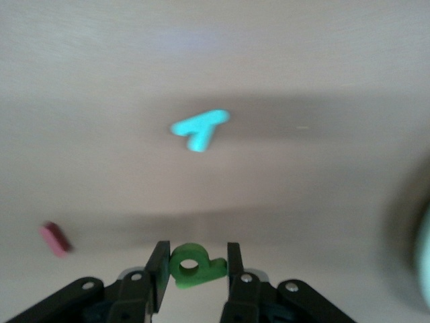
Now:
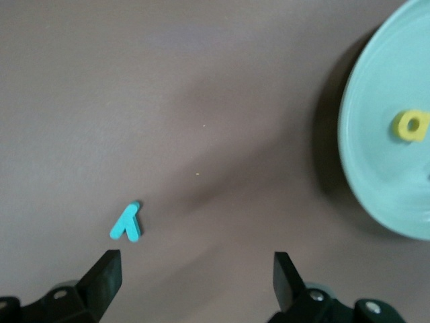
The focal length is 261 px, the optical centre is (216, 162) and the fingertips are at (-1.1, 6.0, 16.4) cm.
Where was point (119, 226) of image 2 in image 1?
[188, 126]
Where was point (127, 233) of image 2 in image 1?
[194, 137]
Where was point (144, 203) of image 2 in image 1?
[233, 119]
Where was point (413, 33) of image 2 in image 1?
out of view
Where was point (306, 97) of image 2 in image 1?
out of view
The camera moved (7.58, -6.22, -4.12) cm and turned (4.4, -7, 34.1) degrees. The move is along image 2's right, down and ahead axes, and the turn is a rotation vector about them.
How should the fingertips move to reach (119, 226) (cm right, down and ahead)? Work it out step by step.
Match in image 1: (188, 126)
Lens distortion: small
With the camera's turn undone = (188, 126) rotated by (-4.4, 7, -34.1) degrees = (209, 158)
Parallax in x = 209 - 119 = 90 px
Pixels from centre = 209 - 216 = -7 px
Depth = (focal length * move right - pixels from centre * move ahead) / parallax = (261 * 7.58 - (-7) * (-4.12)) / 90 = (1978.38 - 28.84) / 90 = 1949.54 / 90 = 21.7 cm
Right of the camera = (x - centre x) * depth / focal length = (119 - 216) * 21.7 / 261 = -8.1 cm
Down from the camera = (y - centre y) * depth / focal length = (226 - 162) * 21.7 / 261 = 5.3 cm
From the fingertips = (right, down, depth) - fingertips = (-8.1, 5.3, 21.7) - (-1.1, 6.0, 16.4) = (-7.0, -0.7, 5.3) cm
Would the fingertips close on that exact spot? no
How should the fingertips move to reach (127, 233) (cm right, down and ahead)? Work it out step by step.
Match in image 1: (194, 137)
Lens distortion: small
With the camera's turn undone = (194, 137) rotated by (-4.4, 7, -34.1) degrees = (220, 163)
Parallax in x = 220 - 127 = 93 px
Pixels from centre = 220 - 216 = 4 px
Depth = (focal length * move right - pixels from centre * move ahead) / parallax = (261 * 7.58 - 4 * (-4.12)) / 93 = (1978.38 - (-16.48)) / 93 = 1994.86 / 93 = 21.5 cm
Right of the camera = (x - centre x) * depth / focal length = (127 - 216) * 21.5 / 261 = -7.3 cm
Down from the camera = (y - centre y) * depth / focal length = (233 - 162) * 21.5 / 261 = 5.8 cm
From the fingertips = (right, down, depth) - fingertips = (-7.3, 5.8, 21.5) - (-1.1, 6.0, 16.4) = (-6.2, -0.2, 5.1) cm
Would the fingertips close on that exact spot? no
